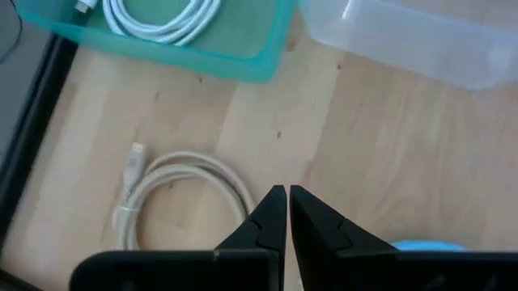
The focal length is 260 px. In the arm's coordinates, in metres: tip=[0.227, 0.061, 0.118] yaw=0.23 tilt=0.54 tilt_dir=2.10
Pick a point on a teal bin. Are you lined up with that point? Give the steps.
Teal bin: pixel (227, 45)
Spot straight below the gripper: (298, 193)
Gap right in the picture ≈ -0.068 m
Gap up in the picture ≈ 0.149 m
Picture right, in the arm's axes = (cos(yaw), sin(yaw)) = (cos(0.23), sin(0.23)) = (0.974, 0.228)
Picture up, in the arm's axes = (-sin(yaw), cos(yaw)) = (-0.228, 0.974)
Move = gap right * picture right + gap up * picture up = -0.068 * (0.974, 0.228) + 0.149 * (-0.228, 0.974) = (-0.100, 0.130) m
New position = tip + move = (0.227, 0.061) + (-0.100, 0.130) = (0.127, 0.191) m
Distance to move = sqrt((-0.100)^2 + 0.130^2) = 0.164 m
Lined up (within 0.02 m)? 0.164 >= 0.02, so no
